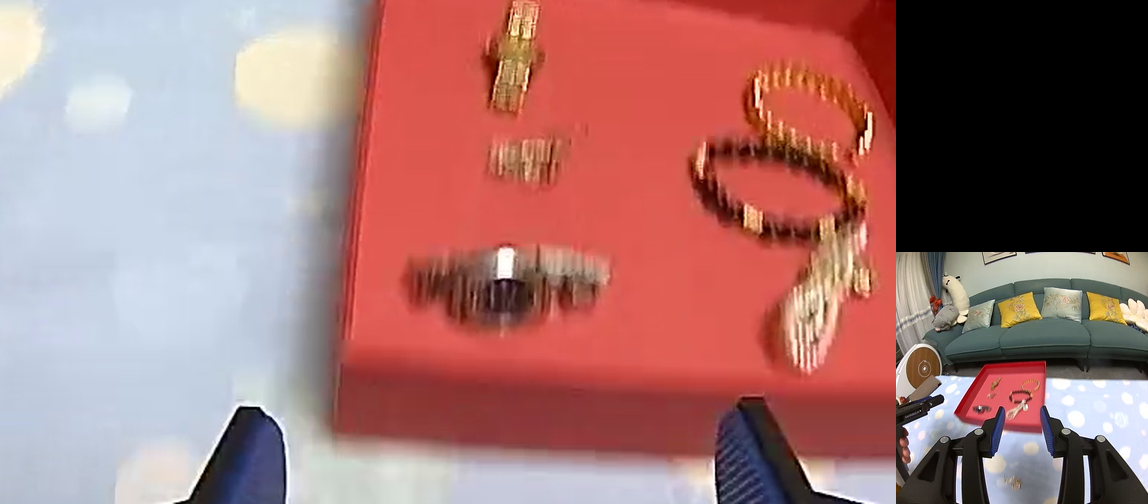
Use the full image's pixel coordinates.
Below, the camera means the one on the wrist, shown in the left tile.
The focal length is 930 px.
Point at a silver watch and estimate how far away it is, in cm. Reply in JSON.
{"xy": [509, 284], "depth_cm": 27.4}
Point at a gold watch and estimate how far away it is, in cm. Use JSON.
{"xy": [516, 56], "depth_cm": 35.6}
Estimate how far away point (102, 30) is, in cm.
33.2
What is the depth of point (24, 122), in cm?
29.4
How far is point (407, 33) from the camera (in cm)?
36.5
